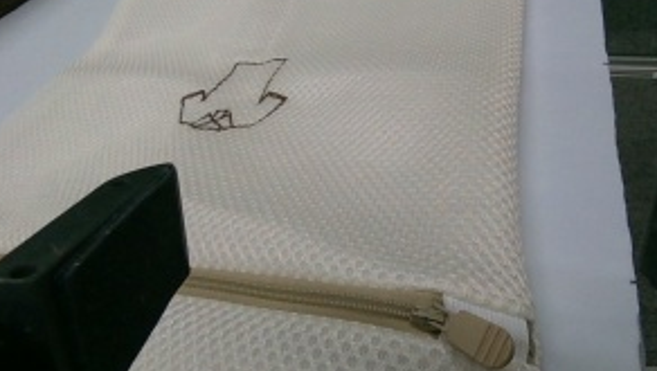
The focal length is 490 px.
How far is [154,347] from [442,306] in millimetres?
103

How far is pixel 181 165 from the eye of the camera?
0.26m

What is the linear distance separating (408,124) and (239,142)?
9.0cm

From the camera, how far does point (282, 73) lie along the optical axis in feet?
0.98

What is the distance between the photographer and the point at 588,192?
0.19 metres

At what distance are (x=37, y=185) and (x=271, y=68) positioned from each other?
0.478 ft

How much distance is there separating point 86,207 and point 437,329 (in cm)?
11.4

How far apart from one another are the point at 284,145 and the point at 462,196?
0.317 feet

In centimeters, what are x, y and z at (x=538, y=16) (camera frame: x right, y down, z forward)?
(12.8, -10.3, 28.3)

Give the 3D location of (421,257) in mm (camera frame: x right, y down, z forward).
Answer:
(35, 27, 183)

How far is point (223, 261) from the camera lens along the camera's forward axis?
19.9 centimetres

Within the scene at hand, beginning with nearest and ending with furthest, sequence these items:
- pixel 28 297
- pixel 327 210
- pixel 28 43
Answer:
pixel 28 297
pixel 327 210
pixel 28 43

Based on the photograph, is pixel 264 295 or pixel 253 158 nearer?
pixel 264 295

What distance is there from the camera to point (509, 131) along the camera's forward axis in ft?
0.72

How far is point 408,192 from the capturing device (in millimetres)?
211

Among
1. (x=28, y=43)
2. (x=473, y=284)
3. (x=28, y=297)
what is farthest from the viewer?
(x=28, y=43)

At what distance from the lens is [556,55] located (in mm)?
254

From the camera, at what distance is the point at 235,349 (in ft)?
0.57

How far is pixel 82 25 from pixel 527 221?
407 millimetres

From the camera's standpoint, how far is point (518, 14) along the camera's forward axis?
284 mm

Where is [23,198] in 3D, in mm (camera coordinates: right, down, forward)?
(-162, 7, 274)

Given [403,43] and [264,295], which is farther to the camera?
[403,43]

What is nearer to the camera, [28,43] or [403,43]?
[403,43]
